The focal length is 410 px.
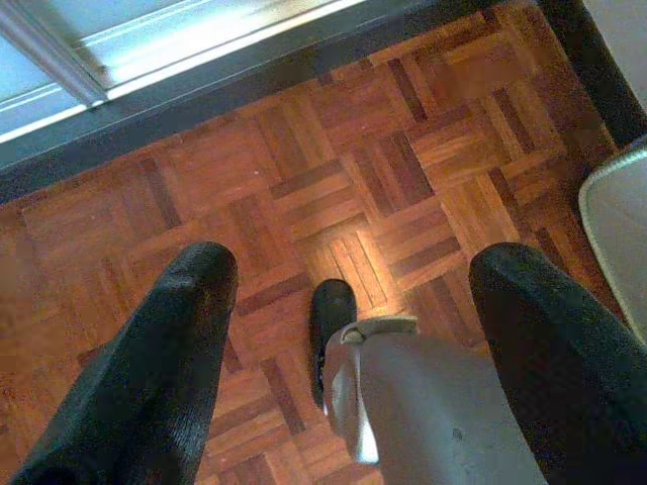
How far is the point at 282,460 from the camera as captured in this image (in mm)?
612

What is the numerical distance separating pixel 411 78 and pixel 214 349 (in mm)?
688

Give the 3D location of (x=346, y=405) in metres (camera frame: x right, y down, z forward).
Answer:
(0.016, 0.122, 0.308)

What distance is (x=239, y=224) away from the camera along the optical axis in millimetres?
640

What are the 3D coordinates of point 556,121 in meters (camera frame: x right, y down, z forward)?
(0.394, -0.208, 0.689)

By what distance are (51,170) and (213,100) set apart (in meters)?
0.261

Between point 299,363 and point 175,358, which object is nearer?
point 175,358

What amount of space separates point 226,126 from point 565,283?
641 millimetres

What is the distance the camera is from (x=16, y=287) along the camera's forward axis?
2.027ft

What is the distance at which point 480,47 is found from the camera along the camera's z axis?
0.694 meters

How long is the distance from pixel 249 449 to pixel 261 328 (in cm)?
17.9

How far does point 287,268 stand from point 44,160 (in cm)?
37.6

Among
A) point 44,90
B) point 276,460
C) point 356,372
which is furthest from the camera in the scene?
point 276,460

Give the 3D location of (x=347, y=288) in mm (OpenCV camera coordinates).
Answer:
(34, 68, 624)

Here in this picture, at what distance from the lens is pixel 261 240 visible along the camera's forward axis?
2.096ft

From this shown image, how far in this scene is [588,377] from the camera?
0.204 ft

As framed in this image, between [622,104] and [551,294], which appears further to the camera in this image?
[622,104]

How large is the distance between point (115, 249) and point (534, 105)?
28.45 inches

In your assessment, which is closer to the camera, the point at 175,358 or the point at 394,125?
the point at 175,358

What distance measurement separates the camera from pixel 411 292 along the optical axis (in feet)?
2.116

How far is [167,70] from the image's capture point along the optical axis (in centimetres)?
56.7

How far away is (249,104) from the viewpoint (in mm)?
660

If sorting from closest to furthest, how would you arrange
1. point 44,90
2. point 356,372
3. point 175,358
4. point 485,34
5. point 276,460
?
1. point 175,358
2. point 356,372
3. point 44,90
4. point 276,460
5. point 485,34
